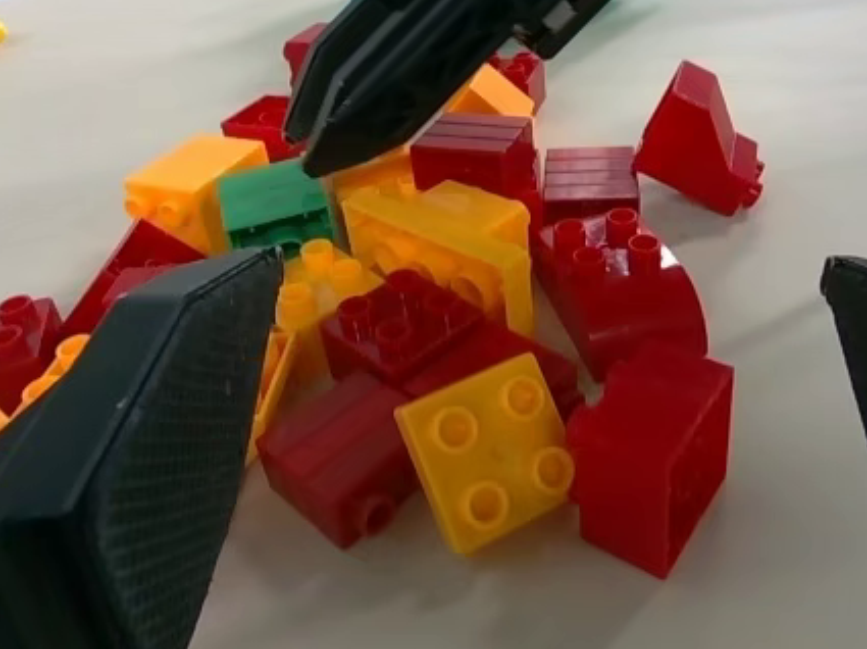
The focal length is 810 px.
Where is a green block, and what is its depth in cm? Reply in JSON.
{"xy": [272, 201], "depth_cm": 25.6}
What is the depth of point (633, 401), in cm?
17.0
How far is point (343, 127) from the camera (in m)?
0.230
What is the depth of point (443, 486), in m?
0.169
